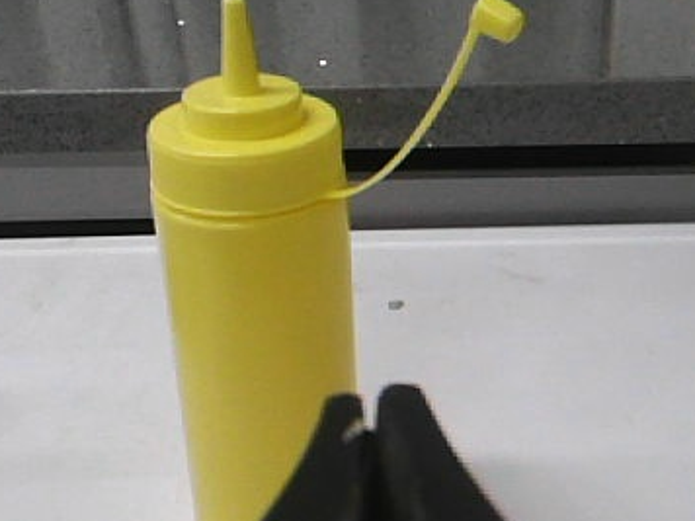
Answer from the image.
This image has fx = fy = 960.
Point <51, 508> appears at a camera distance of 39.4 cm.
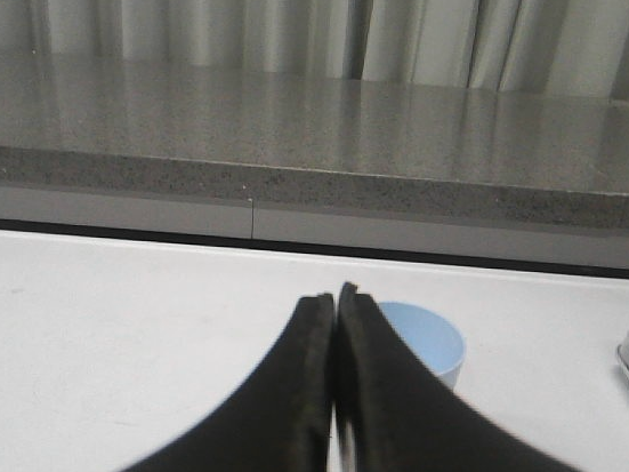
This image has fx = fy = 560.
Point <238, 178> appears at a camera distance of 56.5 cm.
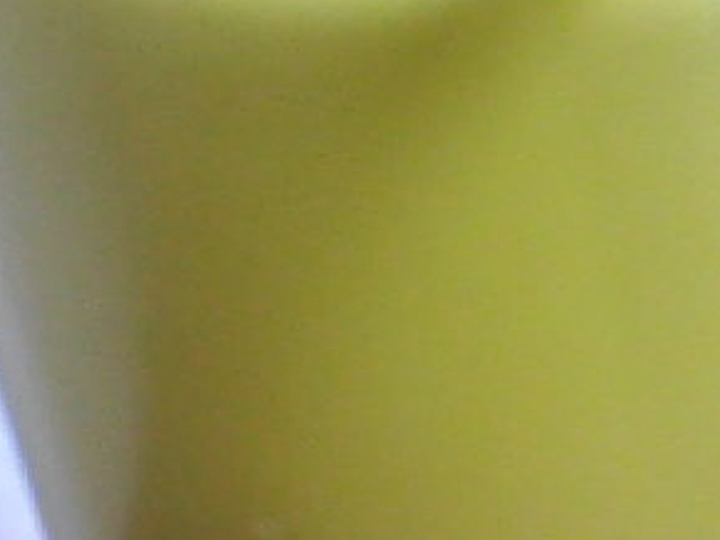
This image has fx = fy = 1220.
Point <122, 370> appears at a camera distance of 6.8 cm.
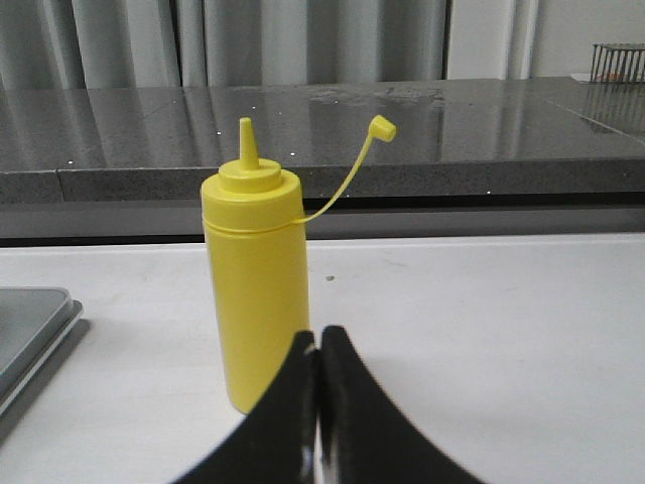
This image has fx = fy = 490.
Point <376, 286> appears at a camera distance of 50.2 cm.
